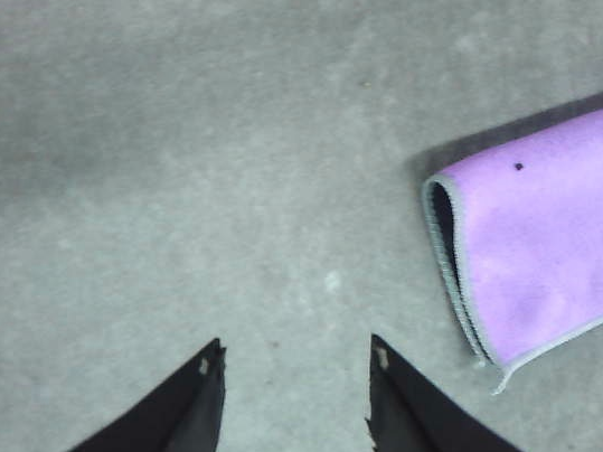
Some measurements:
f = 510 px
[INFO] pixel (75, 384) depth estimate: 23.7 cm.
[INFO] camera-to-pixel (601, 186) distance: 28.5 cm.
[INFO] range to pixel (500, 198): 26.4 cm.
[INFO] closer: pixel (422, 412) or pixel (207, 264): Pixel (422, 412).
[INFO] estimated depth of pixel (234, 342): 25.6 cm.
